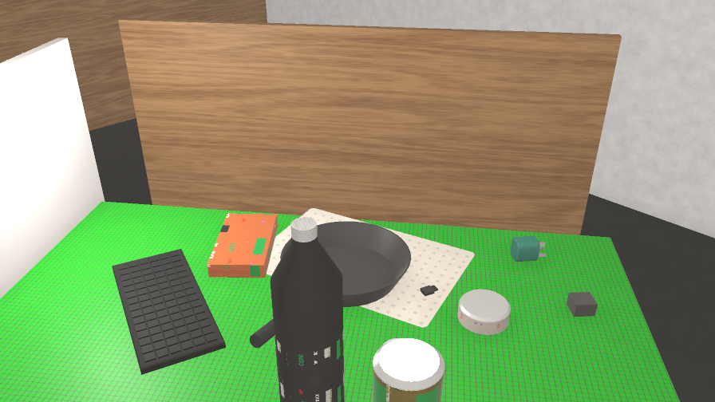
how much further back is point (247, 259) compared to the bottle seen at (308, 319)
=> roughly 0.418 m
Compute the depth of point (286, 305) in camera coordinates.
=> roughly 0.711 m
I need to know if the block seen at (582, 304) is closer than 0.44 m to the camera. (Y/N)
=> N
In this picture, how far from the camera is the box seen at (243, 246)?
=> roughly 1.173 m
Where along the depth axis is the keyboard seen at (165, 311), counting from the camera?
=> roughly 1.021 m
